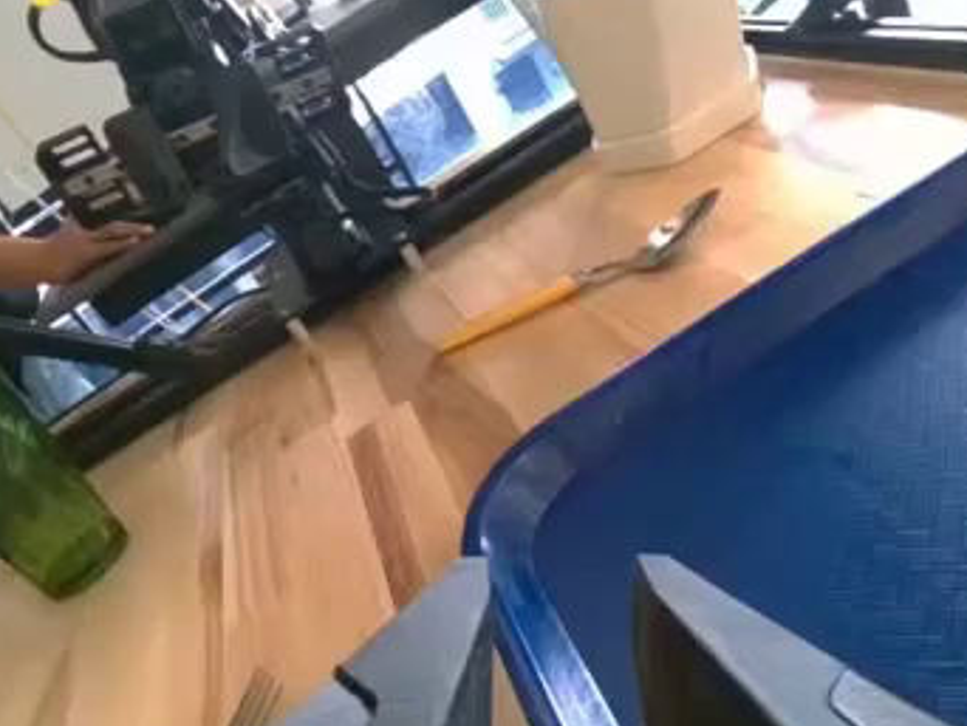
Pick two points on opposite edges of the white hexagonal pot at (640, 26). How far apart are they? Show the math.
Physical span ≈ 11.3 cm
Edge pixels: (568, 76), (738, 22)
Span in pixels = √((738 − 568)² + (76 − 22)²) = 178 px
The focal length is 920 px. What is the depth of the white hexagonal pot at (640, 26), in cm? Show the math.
Distance from the camera = focal length × physical span / span in pixels = 920 × 11.3 / 178 = 58.4 cm
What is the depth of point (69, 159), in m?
0.559
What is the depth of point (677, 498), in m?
0.358
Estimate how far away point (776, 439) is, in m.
0.356
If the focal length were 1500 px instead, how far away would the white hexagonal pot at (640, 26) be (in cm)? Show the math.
Distance from the camera = focal length × physical span / span in pixels = 1500 × 11.3 / 178 = 95.2 cm
